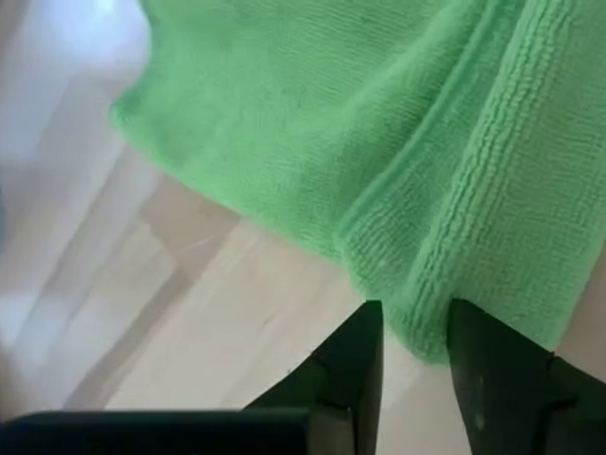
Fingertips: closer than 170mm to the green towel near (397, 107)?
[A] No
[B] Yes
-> B
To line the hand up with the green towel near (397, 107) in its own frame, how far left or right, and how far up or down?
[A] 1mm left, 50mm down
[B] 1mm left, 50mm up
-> B
